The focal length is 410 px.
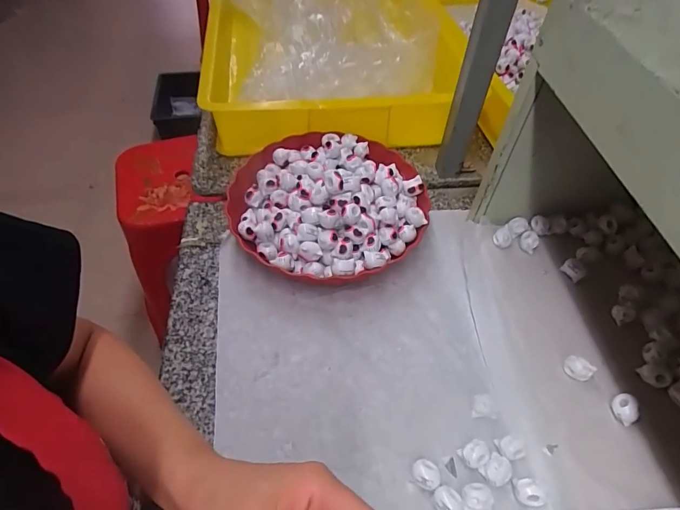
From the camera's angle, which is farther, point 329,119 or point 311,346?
point 329,119

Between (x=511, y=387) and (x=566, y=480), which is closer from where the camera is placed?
(x=566, y=480)

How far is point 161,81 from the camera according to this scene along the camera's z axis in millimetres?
2198

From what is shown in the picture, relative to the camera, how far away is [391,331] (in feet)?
1.488

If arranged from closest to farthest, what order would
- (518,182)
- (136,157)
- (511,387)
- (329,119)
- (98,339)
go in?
(98,339)
(511,387)
(518,182)
(329,119)
(136,157)

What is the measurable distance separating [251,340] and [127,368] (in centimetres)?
13.8

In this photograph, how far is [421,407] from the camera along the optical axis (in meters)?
0.400

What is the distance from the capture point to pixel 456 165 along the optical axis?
596 mm

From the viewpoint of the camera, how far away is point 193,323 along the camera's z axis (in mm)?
456

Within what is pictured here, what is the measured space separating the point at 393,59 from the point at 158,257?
66.0 centimetres

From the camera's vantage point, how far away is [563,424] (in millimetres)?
390

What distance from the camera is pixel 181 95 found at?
2150mm

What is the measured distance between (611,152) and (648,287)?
27.1cm

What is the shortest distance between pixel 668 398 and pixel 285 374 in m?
0.375

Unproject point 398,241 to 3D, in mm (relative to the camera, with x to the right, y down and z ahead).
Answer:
(69, -16, 488)

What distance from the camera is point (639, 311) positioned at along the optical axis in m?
0.446

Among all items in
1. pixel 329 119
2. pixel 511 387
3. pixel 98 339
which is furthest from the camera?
pixel 329 119

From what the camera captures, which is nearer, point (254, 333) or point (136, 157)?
point (254, 333)

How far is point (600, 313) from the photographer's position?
45.3 cm

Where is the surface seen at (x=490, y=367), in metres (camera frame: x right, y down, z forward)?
(0.157, 0.117, 0.425)

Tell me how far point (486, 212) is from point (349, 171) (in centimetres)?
18.0

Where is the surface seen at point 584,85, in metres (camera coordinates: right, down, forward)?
(0.186, -0.129, 0.310)

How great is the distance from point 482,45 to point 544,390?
0.376 m
